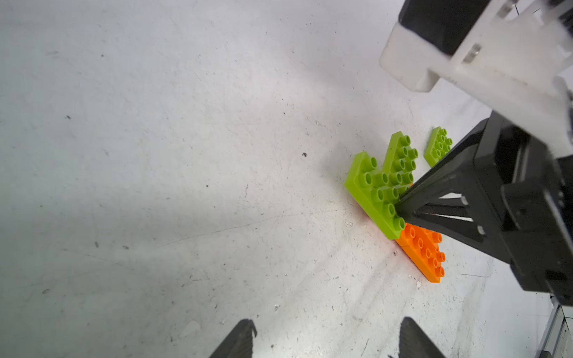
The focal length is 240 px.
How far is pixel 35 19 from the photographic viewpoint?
12.7 cm

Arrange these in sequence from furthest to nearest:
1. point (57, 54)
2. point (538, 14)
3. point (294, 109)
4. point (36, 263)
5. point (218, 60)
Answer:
point (294, 109) → point (218, 60) → point (57, 54) → point (36, 263) → point (538, 14)

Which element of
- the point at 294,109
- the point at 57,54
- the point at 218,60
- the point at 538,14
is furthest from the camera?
the point at 294,109

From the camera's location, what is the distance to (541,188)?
7.5 centimetres

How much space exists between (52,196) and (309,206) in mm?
132

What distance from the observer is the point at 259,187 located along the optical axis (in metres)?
0.160

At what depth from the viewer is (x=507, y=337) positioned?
28.8cm

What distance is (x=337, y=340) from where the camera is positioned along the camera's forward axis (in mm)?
159

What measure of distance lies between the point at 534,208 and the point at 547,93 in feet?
0.156

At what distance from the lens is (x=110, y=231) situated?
11.8cm

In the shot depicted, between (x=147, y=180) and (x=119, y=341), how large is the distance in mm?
68

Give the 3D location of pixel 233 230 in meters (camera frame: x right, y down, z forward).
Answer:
(-0.030, 0.029, 0.144)

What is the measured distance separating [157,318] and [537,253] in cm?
17.0

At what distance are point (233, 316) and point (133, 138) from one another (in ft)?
0.335

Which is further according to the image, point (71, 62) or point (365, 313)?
point (365, 313)

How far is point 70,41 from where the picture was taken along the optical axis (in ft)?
0.431

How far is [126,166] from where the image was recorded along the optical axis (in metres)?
0.128

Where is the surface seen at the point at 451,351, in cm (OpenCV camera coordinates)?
(17.1, 16.7, 22.0)

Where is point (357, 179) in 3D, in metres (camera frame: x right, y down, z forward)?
(0.056, 0.001, 0.178)

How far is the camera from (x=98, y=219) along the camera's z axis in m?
0.117

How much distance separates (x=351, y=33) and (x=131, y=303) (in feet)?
0.966
